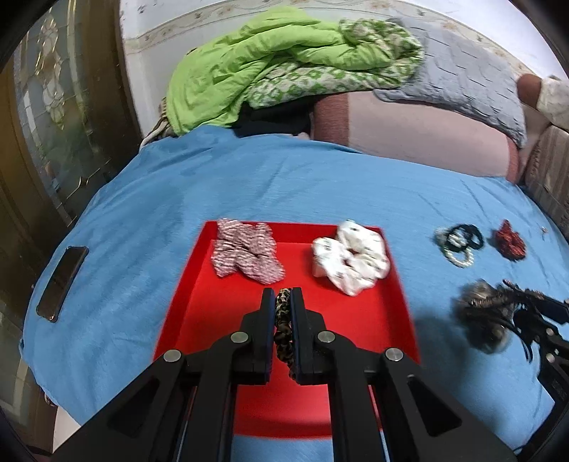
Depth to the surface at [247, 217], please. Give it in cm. 33.4cm.
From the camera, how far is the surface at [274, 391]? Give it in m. 0.161m.
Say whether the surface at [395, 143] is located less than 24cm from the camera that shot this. No.
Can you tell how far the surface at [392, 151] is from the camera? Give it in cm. 53.5cm.
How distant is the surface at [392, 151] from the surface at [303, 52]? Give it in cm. 38.8cm.
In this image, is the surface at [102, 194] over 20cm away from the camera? Yes.
